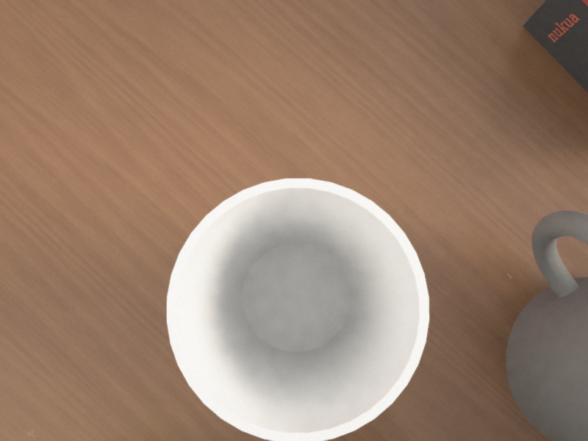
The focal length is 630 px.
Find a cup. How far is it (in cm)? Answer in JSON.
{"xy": [298, 310], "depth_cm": 29.9}
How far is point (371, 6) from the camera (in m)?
0.32
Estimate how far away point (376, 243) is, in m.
0.22
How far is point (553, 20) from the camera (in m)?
0.29
